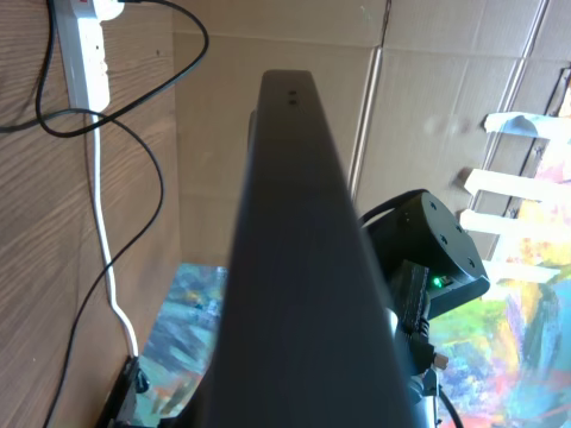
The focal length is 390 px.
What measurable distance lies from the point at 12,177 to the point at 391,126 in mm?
788

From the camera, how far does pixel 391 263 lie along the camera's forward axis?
22.5 centimetres

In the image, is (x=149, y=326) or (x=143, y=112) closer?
(x=143, y=112)

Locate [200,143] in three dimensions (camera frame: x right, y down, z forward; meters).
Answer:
(-0.208, -0.173, 0.931)

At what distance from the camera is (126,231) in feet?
2.069

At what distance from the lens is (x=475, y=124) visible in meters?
0.922

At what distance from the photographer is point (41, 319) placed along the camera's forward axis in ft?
1.311

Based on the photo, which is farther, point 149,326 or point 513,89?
point 513,89

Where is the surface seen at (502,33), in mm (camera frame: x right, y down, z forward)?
(451, -376, 831)

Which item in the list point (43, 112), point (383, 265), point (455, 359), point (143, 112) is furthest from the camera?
point (455, 359)

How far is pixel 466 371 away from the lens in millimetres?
1315

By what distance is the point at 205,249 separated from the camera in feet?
3.508

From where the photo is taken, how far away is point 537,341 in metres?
1.251

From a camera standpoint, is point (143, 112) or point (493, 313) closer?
point (143, 112)

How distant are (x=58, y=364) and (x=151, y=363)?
3.005 ft

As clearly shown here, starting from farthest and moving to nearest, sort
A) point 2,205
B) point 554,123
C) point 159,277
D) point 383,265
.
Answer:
point 554,123
point 159,277
point 2,205
point 383,265

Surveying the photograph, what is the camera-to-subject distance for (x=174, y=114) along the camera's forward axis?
2.883ft

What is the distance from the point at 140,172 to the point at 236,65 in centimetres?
34.2

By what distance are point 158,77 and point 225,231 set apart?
0.444 meters

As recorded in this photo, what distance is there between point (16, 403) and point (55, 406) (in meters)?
0.086

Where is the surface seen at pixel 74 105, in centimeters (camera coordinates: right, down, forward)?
(-24.3, -12.5, 42.7)

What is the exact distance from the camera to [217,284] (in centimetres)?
113.4

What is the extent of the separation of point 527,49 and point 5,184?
0.975 metres
